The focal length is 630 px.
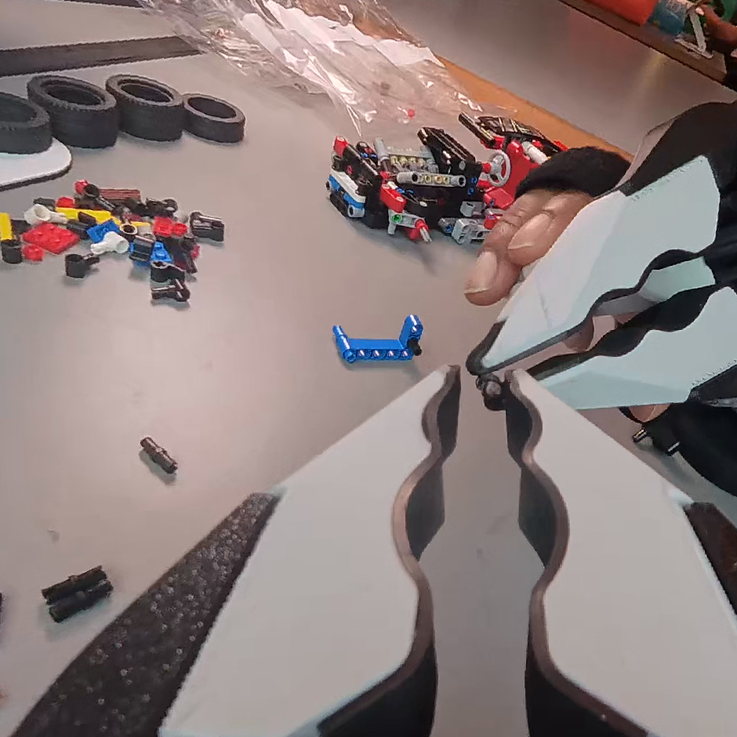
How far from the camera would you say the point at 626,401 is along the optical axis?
16.5cm

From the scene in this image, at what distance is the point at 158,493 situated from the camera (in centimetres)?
23.6

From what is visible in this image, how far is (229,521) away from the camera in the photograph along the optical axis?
3.73 inches

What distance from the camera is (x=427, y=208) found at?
1.402 ft

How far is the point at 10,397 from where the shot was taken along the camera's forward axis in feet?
0.841

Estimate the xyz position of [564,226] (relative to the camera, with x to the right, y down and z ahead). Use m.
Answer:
(0.060, -0.042, 0.187)

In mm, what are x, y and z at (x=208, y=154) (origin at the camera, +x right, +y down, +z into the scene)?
(-96, -136, 458)

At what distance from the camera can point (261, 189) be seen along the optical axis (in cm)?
44.1

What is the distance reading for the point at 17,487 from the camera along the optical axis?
22.6 centimetres

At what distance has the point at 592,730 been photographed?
6.1cm

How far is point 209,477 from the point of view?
0.247 metres

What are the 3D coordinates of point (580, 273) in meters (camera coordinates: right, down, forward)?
(0.056, -0.025, 0.159)
